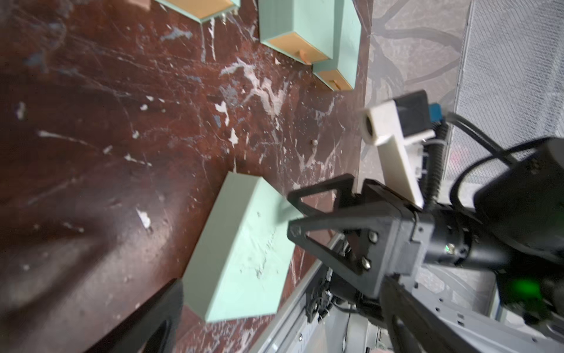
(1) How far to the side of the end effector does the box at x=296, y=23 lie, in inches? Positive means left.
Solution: -0.5
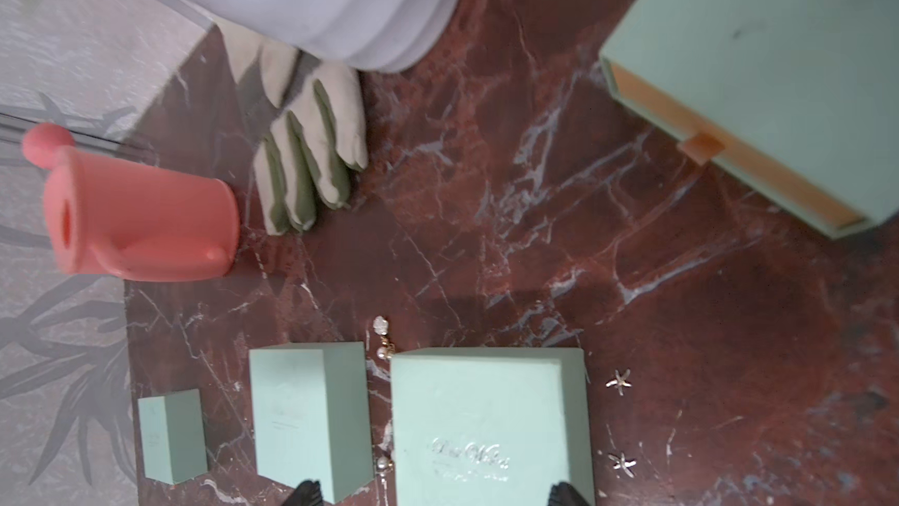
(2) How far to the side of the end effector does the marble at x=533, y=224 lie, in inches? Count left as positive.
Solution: -2.0
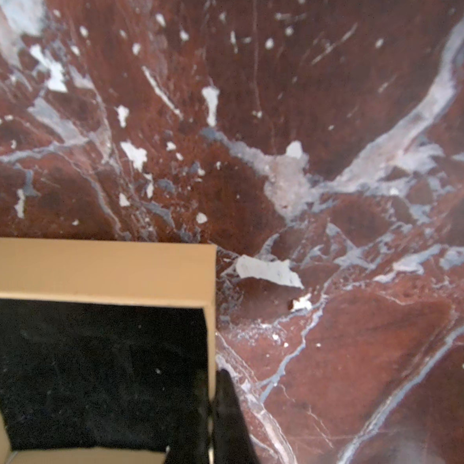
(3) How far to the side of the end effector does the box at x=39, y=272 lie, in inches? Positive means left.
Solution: 2.0
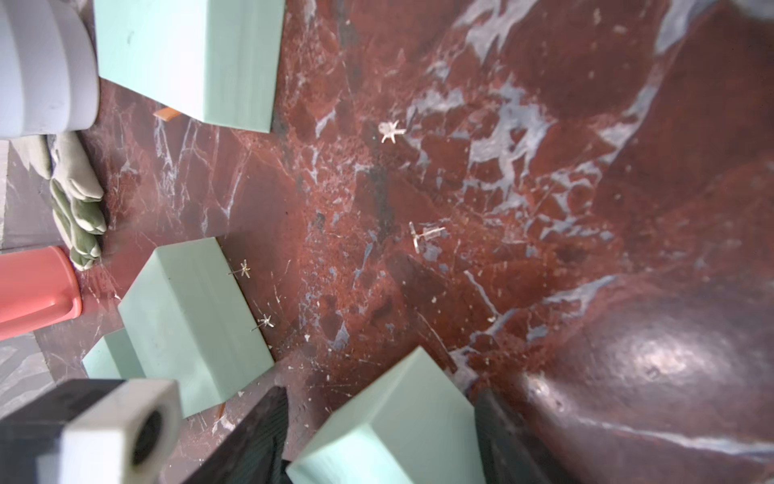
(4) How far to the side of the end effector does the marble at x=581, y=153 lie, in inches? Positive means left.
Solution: -2.5
